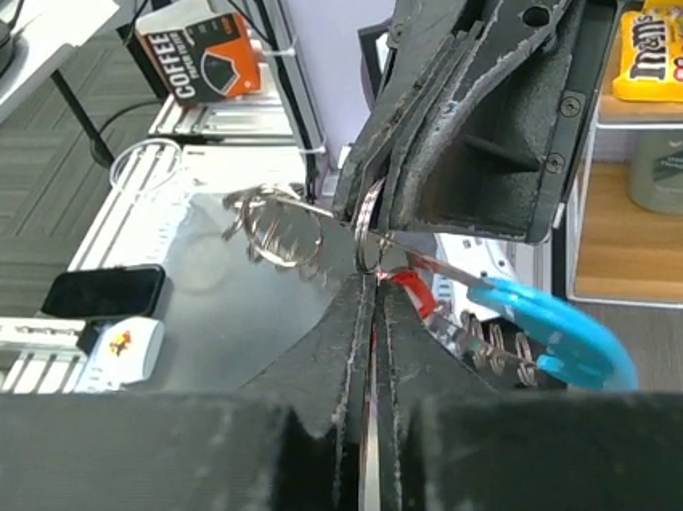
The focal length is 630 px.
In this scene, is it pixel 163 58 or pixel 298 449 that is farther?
pixel 163 58

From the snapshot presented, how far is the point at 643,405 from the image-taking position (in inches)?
1.33

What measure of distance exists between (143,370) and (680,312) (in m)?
0.554

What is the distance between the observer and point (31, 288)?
1.894 metres

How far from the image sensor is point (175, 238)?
0.811 m

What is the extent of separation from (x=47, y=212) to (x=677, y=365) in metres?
1.983

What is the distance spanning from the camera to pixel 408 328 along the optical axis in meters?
0.109

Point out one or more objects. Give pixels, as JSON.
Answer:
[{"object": "keyring", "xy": [278, 230]}, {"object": "blue crescent tag", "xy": [552, 331]}, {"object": "red-headed key", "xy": [417, 298]}]

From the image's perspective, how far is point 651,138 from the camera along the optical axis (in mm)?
608

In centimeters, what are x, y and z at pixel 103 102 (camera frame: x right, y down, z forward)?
(-88.3, -57.4, 237.3)

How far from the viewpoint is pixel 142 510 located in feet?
0.105

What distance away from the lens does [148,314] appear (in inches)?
28.49

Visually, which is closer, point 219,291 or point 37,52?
point 37,52

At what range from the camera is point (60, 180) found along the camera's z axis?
7.125 ft

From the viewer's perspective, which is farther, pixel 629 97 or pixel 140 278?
pixel 140 278

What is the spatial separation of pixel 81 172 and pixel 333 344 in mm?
2273

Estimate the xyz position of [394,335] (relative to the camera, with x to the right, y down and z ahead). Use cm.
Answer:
(0.9, 1.3, 10.5)

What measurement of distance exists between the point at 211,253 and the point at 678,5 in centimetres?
56.5
